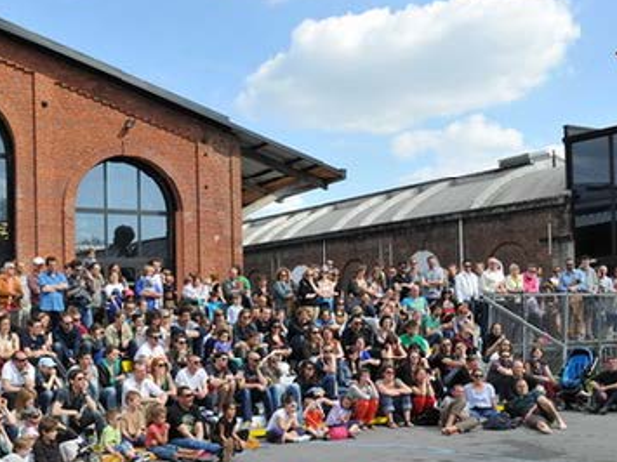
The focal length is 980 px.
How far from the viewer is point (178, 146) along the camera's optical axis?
24547 millimetres

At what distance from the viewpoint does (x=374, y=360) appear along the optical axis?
1788cm

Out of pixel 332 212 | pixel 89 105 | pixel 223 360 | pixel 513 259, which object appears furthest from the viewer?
pixel 332 212

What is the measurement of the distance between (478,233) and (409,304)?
16128mm

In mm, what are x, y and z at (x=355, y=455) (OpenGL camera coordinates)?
(638, -3072, -13407)

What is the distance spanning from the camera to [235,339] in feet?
59.6

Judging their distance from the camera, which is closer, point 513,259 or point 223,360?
point 223,360

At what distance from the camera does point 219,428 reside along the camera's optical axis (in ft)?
44.6

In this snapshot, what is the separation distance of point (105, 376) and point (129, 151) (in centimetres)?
942

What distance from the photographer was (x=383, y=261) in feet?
133

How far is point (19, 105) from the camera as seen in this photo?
2252cm

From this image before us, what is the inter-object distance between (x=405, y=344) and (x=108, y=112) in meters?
9.74

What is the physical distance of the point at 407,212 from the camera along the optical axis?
41.4 metres

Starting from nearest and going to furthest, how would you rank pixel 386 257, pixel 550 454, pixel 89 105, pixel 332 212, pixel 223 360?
pixel 550 454, pixel 223 360, pixel 89 105, pixel 386 257, pixel 332 212

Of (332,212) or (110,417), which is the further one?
(332,212)

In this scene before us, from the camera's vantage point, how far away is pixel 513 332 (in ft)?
66.9

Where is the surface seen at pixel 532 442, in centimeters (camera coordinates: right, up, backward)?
(326, -309, -1457)

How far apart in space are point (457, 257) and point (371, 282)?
15548 mm

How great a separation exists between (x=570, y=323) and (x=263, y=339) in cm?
651

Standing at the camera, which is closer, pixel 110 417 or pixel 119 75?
pixel 110 417

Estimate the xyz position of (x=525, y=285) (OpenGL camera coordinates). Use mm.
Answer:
(4711, -1202, -21873)

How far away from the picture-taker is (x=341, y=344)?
1873 centimetres

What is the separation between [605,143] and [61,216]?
55.8 feet
